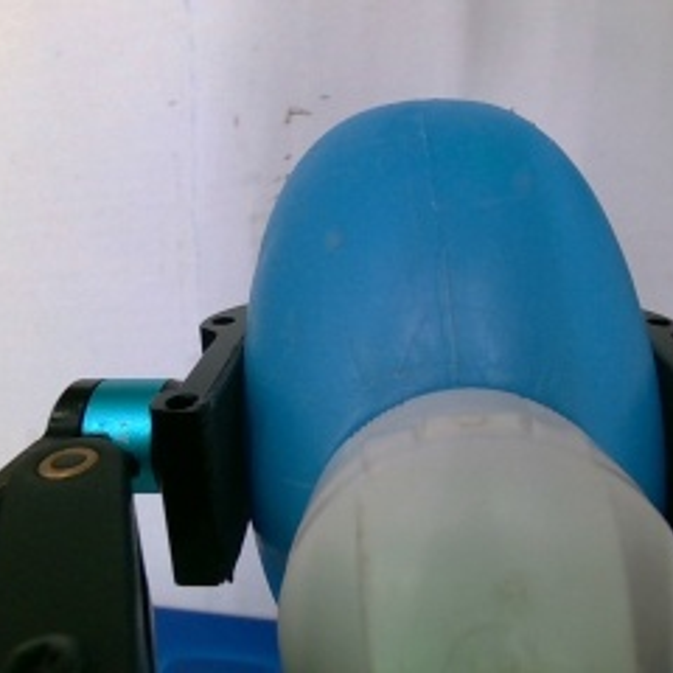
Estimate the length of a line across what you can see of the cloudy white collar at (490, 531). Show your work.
Real size ≈ 3.7 cm
Edges: (298, 531), (668, 531)
Apparent size = 668 - 298 = 370 px
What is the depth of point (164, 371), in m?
0.360
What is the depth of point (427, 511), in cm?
5.7
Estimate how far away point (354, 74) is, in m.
0.326
